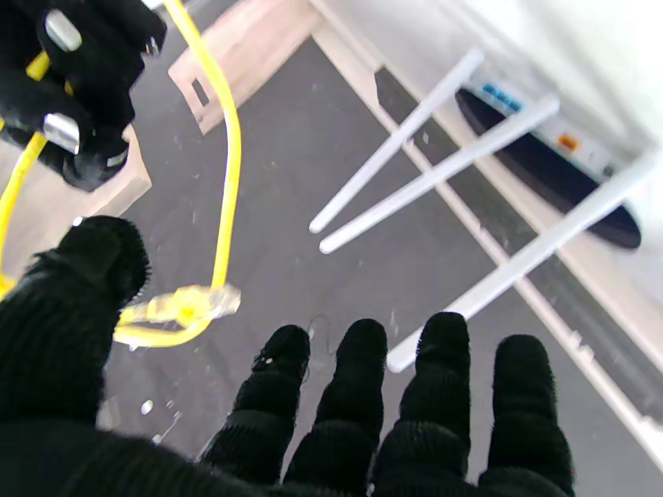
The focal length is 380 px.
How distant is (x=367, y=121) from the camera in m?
0.605

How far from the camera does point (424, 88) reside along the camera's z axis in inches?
20.40

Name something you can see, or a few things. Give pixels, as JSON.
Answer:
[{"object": "clear plug", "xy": [202, 303]}]

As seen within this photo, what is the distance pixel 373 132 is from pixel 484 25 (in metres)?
0.307

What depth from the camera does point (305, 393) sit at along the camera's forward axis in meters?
0.538

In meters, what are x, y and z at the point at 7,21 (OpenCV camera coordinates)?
(-0.147, -0.103, 0.159)

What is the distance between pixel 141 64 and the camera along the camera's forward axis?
184 millimetres

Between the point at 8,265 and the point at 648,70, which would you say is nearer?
the point at 648,70

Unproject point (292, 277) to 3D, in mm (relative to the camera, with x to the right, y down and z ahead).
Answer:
(-62, 46, 586)

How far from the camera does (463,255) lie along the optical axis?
1.678 ft

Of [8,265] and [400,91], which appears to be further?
[8,265]

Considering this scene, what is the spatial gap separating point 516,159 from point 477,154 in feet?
0.280

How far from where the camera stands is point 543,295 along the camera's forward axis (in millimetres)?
469

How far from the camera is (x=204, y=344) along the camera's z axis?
1.999ft

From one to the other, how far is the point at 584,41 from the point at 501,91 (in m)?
0.099

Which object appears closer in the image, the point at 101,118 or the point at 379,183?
the point at 101,118

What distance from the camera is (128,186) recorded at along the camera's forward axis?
29.51 inches

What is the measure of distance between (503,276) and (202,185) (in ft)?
1.938
